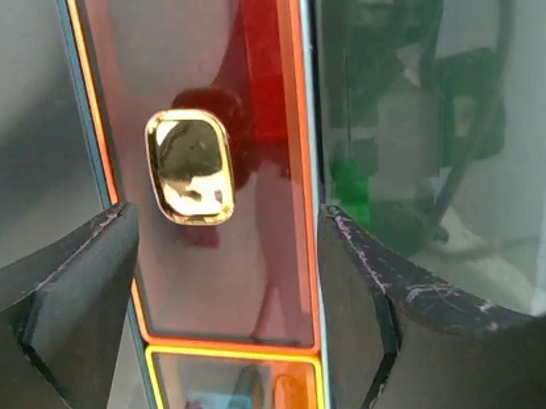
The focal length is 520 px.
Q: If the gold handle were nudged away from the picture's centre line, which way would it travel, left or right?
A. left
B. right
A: A.
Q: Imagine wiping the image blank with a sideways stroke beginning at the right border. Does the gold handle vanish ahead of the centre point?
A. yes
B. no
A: B.
